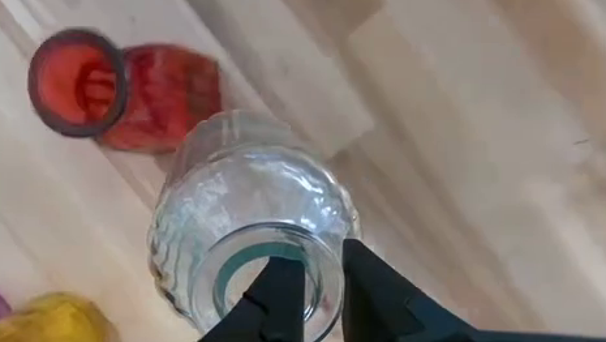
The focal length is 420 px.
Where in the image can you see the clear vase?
(243, 235)

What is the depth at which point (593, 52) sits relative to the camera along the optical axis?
0.793ft

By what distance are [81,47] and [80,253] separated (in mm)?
167

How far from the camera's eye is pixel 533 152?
0.808 feet

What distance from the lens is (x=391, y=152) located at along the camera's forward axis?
0.815ft

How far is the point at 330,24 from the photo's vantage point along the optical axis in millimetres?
245

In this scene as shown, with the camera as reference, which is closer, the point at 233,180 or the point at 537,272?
the point at 233,180

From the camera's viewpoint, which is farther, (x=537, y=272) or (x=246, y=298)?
(x=537, y=272)

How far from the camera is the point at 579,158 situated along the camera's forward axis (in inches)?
9.68

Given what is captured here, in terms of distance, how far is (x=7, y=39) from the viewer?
0.820 feet

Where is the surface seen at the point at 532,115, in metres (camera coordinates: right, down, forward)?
(0.128, -0.031, 0.245)

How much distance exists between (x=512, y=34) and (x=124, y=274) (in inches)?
10.57

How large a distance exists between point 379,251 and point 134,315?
0.522 feet

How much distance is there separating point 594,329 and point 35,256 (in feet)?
1.13

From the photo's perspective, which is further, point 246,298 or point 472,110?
point 472,110

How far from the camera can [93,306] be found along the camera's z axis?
0.853 feet

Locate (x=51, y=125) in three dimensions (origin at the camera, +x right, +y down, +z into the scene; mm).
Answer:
(-87, -16, 141)

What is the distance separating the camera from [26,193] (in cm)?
25.6
